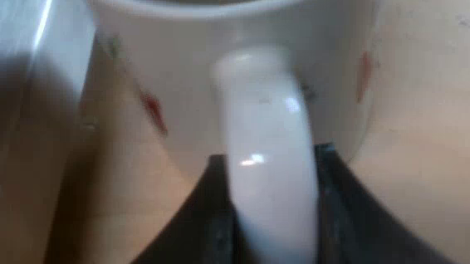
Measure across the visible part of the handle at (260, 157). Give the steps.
True span ~ 1.6 cm
Opposite edges: (227, 162), (312, 151)
Span in the image = sqrt((312 - 227)**2 + (162 - 151)**2) = 86 px
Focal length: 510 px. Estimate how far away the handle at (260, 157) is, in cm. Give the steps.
Distance from the camera = focal length * true span / span in the image = 510 * 1.6 / 86 = 9.5 cm
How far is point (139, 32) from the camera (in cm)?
11.2
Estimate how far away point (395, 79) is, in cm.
20.4
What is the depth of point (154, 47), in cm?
11.4
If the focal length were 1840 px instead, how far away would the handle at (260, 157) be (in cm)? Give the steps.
Distance from the camera = focal length * true span / span in the image = 1840 * 1.6 / 86 = 34.2 cm
